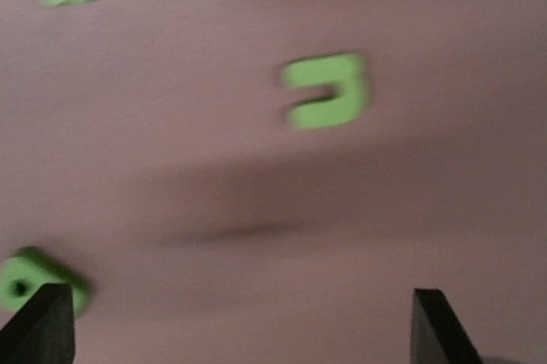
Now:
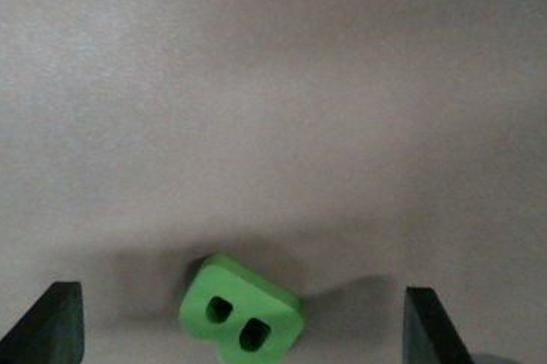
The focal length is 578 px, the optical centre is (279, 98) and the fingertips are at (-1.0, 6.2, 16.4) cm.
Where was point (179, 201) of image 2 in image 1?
out of view
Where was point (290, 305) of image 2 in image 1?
[77, 286]
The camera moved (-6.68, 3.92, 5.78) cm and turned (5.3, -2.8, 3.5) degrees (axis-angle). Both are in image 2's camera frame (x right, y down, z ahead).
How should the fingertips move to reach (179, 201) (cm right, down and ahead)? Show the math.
In image 1: out of view, so can't triangulate
Depth ≈ 15.7 cm
Right of the camera = (x - centre x) × depth / focal length = (179 - 279) × 15.7 / 578 = -2.7 cm
Down from the camera = (y - centre y) × depth / focal length = (201 - 98) × 15.7 / 578 = 2.8 cm
From the fingertips = (right, down, depth) - fingertips = (-2.7, 2.8, 15.7) - (-1.0, 6.2, 16.4) = (-1.7, -3.4, -0.7) cm
Would closing now pinch that exact spot? no
